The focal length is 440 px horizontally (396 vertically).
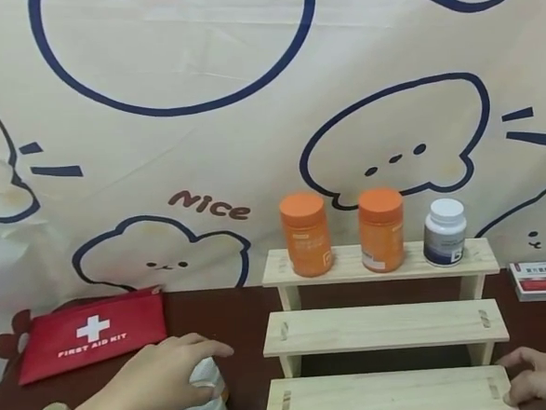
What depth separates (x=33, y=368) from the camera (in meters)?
0.695

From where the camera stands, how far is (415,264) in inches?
20.93

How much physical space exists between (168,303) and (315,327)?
324mm

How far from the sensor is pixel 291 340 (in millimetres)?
539

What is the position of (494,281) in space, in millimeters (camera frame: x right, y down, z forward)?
(379, 149, 708)

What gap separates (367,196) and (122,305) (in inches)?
17.96

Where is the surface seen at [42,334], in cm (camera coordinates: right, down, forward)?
(-33.1, 21.5, 74.9)

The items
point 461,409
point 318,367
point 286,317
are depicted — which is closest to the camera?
point 461,409

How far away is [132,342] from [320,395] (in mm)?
312

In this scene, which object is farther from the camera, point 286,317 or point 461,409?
point 286,317

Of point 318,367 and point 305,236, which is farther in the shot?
point 318,367

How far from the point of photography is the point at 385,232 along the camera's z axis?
49.9 cm

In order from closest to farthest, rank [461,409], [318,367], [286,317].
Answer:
[461,409] < [286,317] < [318,367]

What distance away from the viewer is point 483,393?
485 millimetres

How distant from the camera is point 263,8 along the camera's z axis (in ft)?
1.511

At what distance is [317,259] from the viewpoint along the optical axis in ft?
1.753

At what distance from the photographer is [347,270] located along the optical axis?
548 mm

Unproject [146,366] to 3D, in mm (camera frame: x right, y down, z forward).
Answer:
(-113, 166, 446)

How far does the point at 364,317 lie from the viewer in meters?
0.548

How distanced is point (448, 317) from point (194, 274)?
42.6cm

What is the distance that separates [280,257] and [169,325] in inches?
10.71

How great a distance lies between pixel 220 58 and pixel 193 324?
18.41 inches
